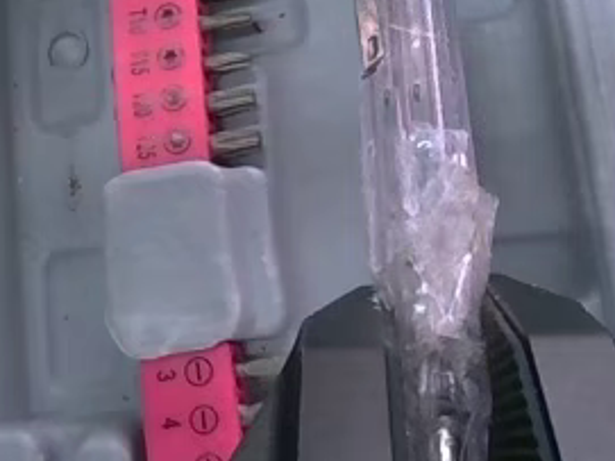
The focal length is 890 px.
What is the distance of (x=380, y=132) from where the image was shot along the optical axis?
106mm

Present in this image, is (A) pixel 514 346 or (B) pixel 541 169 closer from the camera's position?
(A) pixel 514 346

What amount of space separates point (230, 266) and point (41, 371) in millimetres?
43

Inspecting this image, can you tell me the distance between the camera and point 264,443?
0.071 metres

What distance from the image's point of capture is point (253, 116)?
16.2cm

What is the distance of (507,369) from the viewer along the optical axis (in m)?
0.079

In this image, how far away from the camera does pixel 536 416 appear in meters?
0.069

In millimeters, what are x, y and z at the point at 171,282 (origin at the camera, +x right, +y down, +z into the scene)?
(-22, 9, 150)

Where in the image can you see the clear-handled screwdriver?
(414,119)

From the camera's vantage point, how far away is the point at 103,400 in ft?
0.530

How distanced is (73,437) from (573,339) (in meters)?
0.103

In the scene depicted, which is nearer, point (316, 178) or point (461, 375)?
point (461, 375)

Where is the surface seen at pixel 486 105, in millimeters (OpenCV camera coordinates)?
(31, -22, 154)

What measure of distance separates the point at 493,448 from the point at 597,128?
0.253 ft

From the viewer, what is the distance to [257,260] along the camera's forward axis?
0.153 m

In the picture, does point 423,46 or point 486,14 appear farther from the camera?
point 486,14

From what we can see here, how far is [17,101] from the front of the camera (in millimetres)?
173

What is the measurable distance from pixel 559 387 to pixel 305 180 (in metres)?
0.094
